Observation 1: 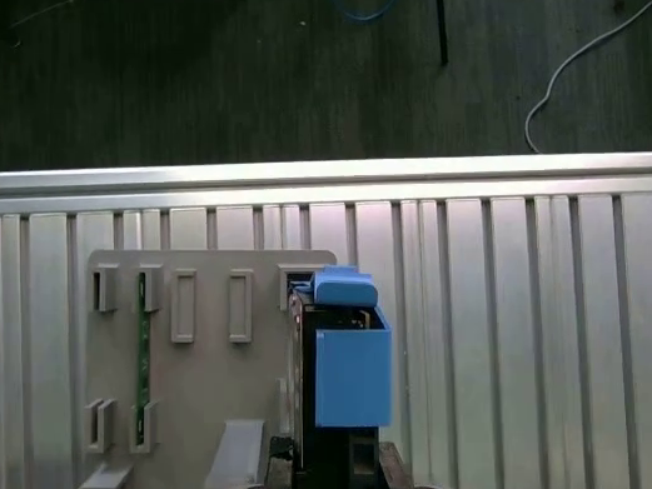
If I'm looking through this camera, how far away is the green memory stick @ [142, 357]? 38.6cm
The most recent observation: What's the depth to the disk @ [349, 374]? 12.3cm
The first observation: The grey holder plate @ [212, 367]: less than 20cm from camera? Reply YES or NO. NO
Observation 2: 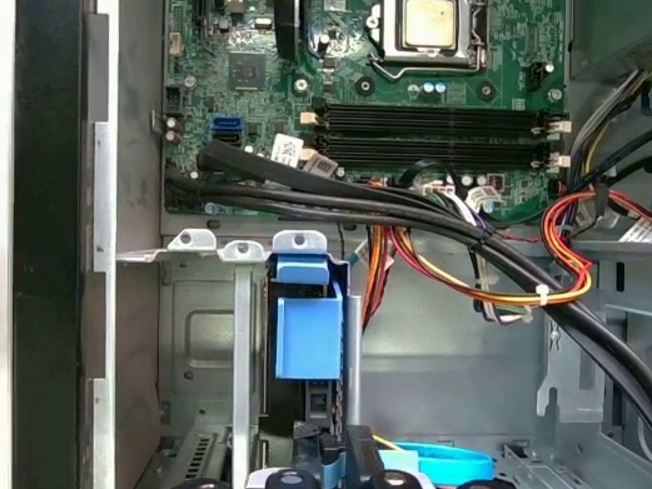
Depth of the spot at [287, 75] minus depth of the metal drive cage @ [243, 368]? 13.6cm
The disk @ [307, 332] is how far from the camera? 15.8cm
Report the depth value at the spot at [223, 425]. 30.5cm
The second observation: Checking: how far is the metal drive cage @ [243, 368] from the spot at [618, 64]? 28.0cm
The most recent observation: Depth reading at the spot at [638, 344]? 30.9cm
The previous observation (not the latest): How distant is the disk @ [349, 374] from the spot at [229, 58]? 126.8cm
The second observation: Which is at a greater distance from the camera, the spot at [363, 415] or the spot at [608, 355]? The spot at [363, 415]
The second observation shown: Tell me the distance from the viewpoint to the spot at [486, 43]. 30.5cm
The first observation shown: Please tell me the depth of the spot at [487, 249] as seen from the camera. 44.1cm
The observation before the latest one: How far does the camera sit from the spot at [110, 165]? 121.9cm
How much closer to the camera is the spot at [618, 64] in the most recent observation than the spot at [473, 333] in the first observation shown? 13.9cm
